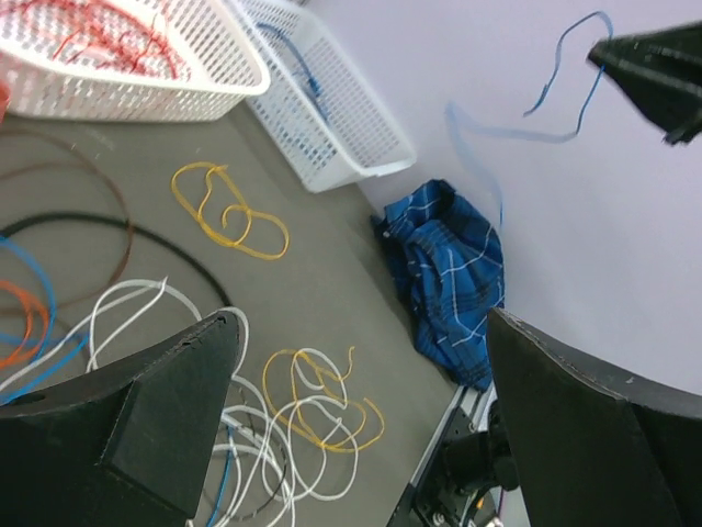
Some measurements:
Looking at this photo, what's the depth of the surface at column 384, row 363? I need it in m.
0.580
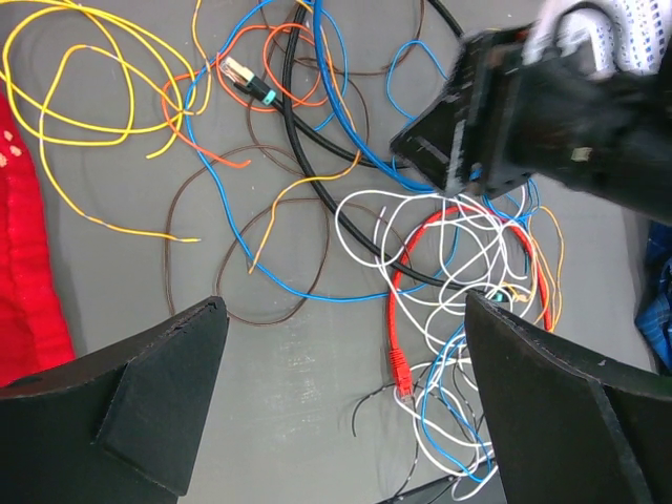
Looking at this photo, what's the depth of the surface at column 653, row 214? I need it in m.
0.199
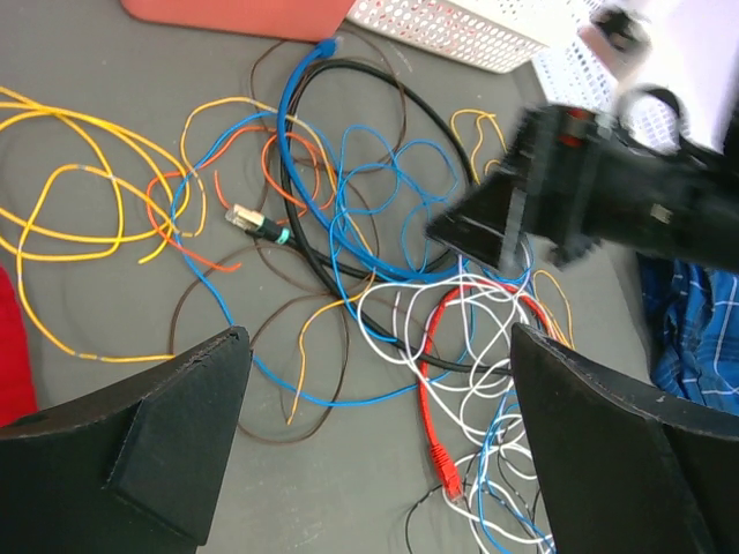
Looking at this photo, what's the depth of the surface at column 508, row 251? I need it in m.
0.272
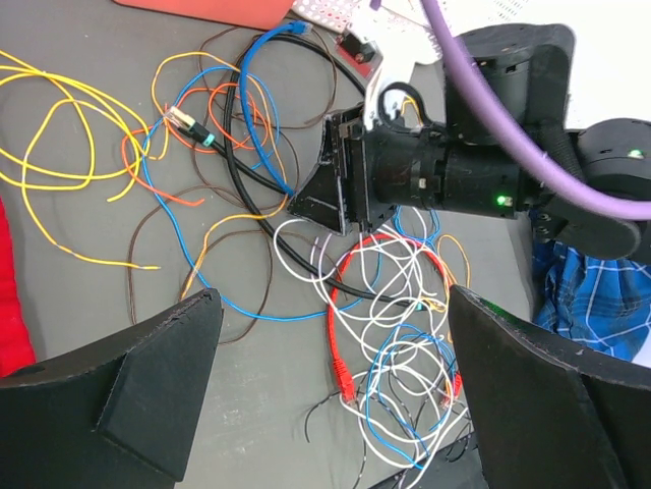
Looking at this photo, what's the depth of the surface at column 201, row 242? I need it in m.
0.334
